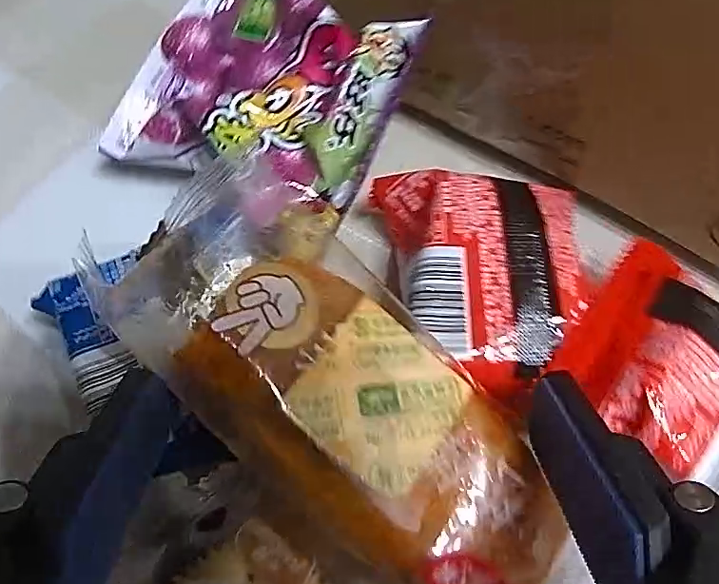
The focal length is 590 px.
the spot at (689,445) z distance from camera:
123 millimetres
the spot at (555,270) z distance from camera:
164 millimetres
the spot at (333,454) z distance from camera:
110 millimetres
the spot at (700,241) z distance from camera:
171 millimetres
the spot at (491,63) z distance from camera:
173 millimetres
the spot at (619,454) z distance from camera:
84 millimetres
